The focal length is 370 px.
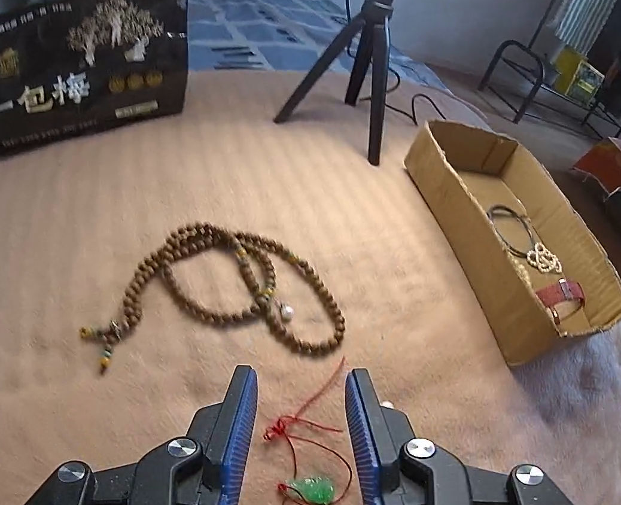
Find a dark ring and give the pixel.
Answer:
(513, 228)

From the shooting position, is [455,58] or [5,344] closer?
[5,344]

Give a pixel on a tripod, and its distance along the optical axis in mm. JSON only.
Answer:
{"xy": [379, 72], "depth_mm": 356}

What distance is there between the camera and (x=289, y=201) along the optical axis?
0.326 metres

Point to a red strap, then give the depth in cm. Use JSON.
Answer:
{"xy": [562, 295], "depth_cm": 25.4}

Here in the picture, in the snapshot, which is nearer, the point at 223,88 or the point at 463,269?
the point at 463,269

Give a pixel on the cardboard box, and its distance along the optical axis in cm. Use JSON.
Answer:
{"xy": [453, 207], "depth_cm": 32.2}

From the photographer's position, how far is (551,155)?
1.510 meters

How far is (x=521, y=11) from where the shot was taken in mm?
1593

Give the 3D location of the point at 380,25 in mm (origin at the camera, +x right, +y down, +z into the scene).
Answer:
(74, -239, 329)

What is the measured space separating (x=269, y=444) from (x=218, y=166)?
0.815 ft

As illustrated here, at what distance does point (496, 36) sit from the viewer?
1733mm

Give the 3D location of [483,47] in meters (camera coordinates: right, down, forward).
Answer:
(1.032, -1.249, 1.790)

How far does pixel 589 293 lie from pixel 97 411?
0.466m

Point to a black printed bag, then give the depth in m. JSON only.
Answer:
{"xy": [76, 66], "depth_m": 0.277}

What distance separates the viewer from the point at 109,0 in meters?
0.252

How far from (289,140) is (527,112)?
2.056m

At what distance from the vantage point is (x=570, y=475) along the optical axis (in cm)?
21.1

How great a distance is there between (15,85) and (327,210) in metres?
0.335

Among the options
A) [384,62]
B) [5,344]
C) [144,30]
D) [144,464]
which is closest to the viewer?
[144,464]

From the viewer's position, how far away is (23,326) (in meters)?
0.192

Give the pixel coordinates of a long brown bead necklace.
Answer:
(237,291)

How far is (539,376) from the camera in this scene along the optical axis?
0.880 ft
